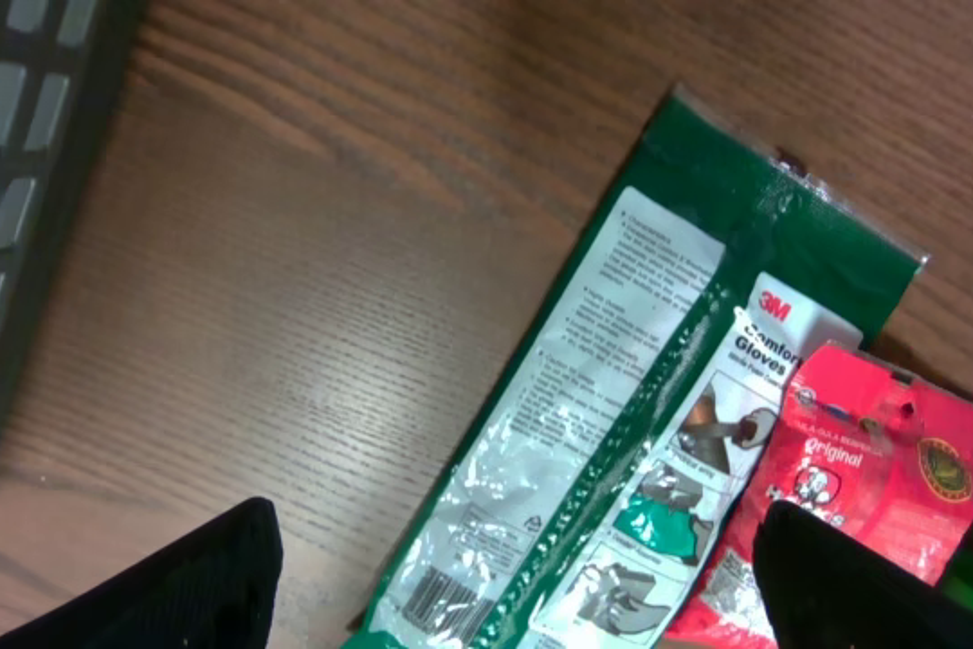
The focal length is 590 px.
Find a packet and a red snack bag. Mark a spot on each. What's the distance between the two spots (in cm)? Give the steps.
Packet: at (728, 271), depth ≈ 25.1 cm
Red snack bag: at (883, 457), depth ≈ 24.9 cm
Gap in the image plane ≈ 10.4 cm
Depth gap = 25.1 − 24.9 = 0.2 cm
Distance = √(gap in the image plane² + depth gap²) = √(10.4² + 0.2²) = 10.4 cm
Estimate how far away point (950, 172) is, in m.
0.255
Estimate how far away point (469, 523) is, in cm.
27.2
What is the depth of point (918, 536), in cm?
25.1
